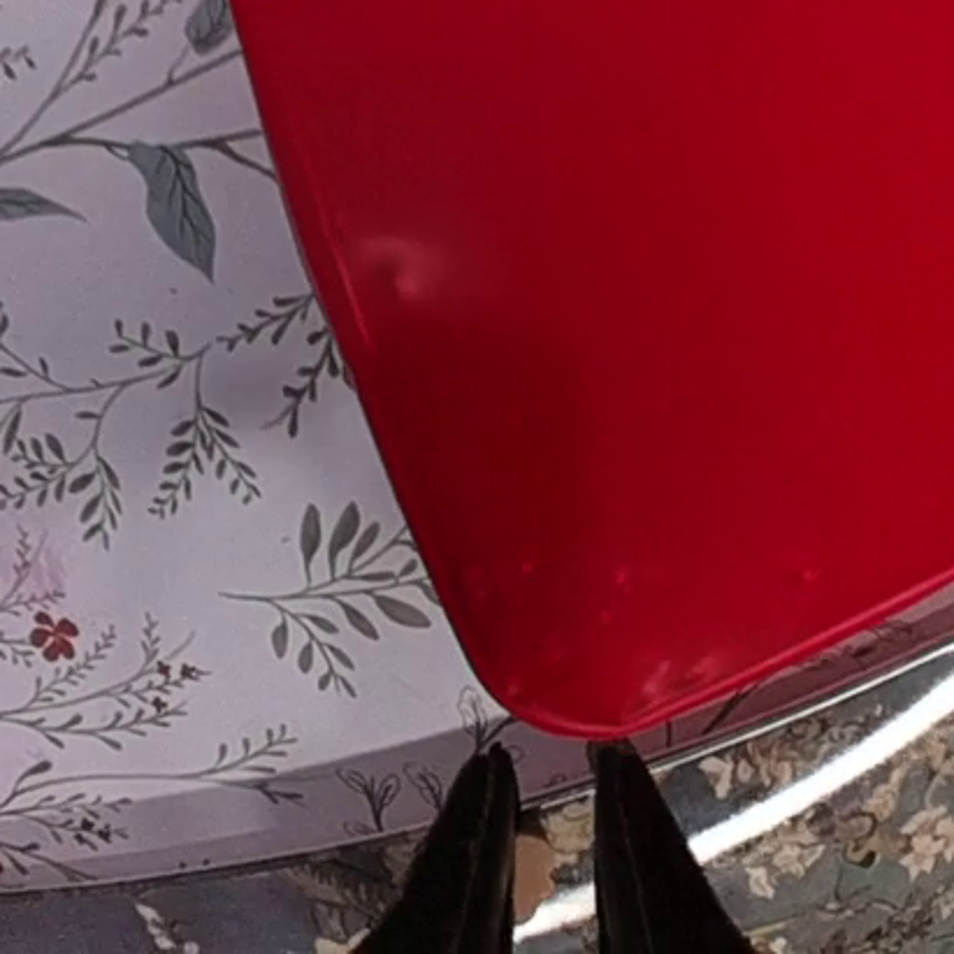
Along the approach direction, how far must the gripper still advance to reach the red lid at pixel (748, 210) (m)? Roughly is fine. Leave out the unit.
0.06
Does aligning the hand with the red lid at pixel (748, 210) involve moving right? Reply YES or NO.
YES
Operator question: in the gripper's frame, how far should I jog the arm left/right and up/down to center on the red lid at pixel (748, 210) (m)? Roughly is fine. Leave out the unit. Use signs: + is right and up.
[0.03, 0.06]
